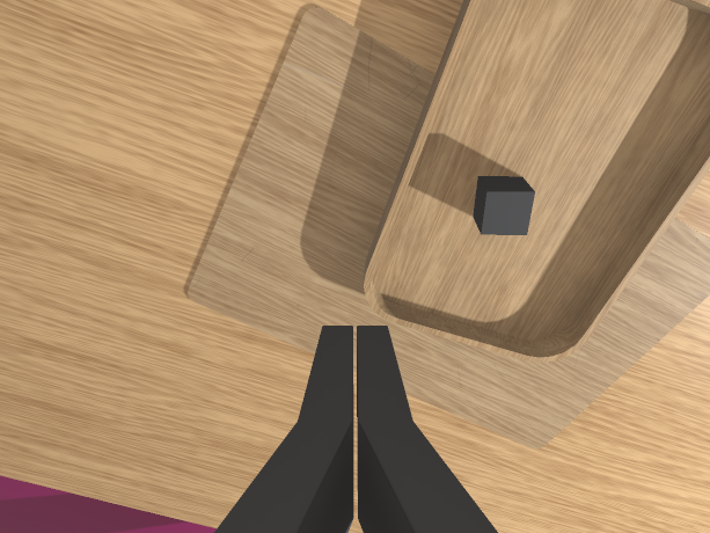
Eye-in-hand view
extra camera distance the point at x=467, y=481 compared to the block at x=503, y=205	21 cm
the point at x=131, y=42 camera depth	34 cm
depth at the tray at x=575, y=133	35 cm
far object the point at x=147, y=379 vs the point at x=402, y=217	the point at x=147, y=379
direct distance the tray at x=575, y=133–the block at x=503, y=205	8 cm
